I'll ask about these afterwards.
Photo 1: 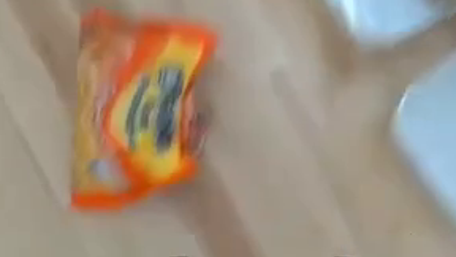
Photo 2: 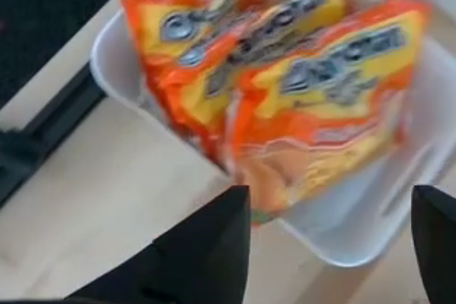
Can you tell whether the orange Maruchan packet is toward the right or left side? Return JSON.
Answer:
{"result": "right"}
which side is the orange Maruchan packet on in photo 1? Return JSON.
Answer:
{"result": "left"}
